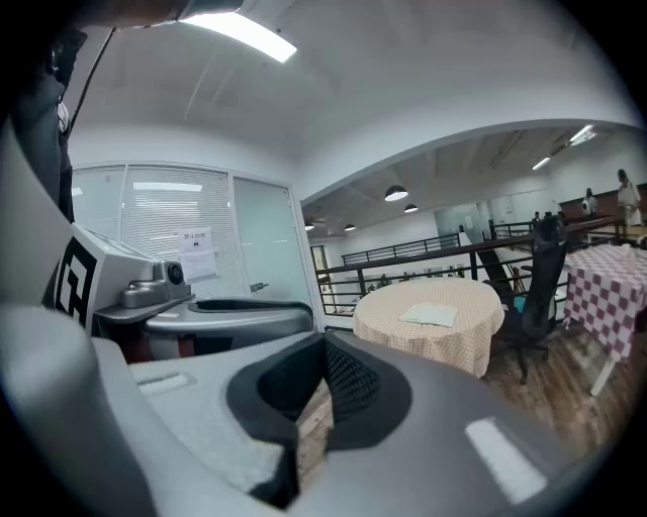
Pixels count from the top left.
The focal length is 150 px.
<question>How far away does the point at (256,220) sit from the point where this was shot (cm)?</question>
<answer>Approx. 180.4 centimeters.</answer>
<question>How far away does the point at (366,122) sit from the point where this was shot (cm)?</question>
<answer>Approx. 164.8 centimeters.</answer>
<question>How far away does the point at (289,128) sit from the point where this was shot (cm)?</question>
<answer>Approx. 227.3 centimeters.</answer>
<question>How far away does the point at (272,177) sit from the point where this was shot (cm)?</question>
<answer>Approx. 205.4 centimeters.</answer>
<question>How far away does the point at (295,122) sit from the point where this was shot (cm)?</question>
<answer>Approx. 217.2 centimeters.</answer>
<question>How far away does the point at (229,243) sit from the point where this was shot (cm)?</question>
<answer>Approx. 148.7 centimeters.</answer>
